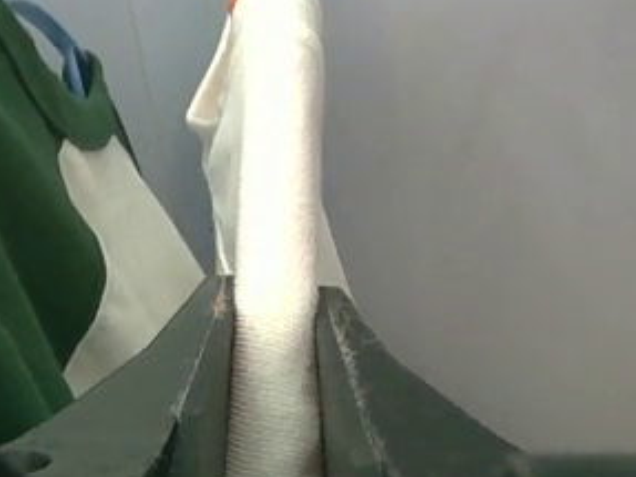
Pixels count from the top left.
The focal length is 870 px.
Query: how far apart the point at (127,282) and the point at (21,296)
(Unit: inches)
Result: 4.4 inches.
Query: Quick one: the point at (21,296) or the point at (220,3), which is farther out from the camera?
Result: The point at (220,3).
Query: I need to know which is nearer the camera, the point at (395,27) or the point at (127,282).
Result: The point at (127,282).
